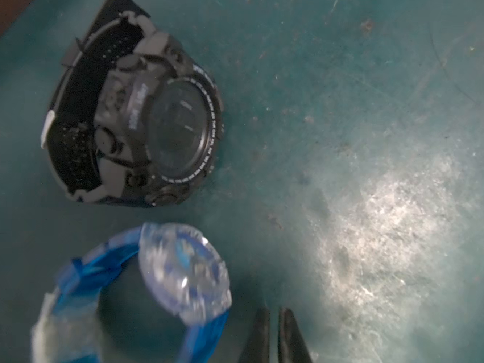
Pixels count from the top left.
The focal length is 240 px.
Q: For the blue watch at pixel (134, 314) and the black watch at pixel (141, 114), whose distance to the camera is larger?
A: The blue watch is further away.
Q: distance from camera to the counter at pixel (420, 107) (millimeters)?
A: Approximately 118 mm.
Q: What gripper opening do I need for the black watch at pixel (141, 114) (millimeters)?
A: Somewhere near 74 mm.
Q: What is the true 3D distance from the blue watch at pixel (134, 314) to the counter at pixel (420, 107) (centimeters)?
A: Approximately 16.4 cm.
